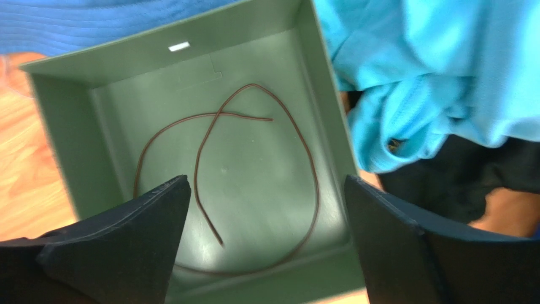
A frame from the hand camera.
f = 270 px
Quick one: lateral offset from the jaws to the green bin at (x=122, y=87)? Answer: 120 mm to the left
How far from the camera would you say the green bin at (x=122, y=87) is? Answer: around 226 mm
